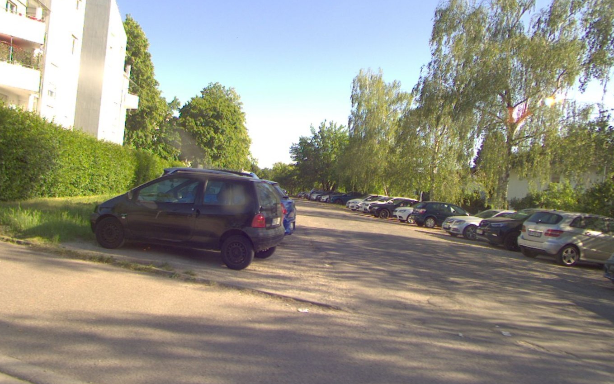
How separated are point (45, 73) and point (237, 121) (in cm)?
4855

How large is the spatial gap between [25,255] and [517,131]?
2587 centimetres

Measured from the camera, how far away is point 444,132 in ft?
120

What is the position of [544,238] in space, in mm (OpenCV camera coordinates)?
(7147, 1357, 13792)

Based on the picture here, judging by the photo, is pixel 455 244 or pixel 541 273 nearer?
pixel 541 273

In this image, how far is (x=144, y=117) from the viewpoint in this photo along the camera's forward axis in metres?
56.7

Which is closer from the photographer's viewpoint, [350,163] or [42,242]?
[42,242]

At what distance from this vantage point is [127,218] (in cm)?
750

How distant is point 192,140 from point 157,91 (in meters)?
9.88

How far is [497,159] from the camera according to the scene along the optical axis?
24.7 meters

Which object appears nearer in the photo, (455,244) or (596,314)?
(596,314)

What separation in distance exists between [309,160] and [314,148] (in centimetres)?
235

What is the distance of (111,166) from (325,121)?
54.8 metres

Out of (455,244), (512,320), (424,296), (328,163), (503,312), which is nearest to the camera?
(512,320)

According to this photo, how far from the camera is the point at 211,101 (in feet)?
229

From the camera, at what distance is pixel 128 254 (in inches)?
286

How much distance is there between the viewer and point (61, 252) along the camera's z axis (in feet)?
22.1

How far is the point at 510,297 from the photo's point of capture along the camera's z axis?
725 centimetres

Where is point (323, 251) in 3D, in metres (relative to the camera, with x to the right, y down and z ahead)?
(0.34, 1.27, 9.83)

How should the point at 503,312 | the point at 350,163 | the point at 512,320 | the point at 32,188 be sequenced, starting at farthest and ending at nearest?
the point at 350,163 → the point at 32,188 → the point at 503,312 → the point at 512,320

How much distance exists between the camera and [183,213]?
285 inches

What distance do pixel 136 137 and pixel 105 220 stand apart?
54.0 metres

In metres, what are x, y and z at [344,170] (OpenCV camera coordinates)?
(3.83, -2.18, 46.79)
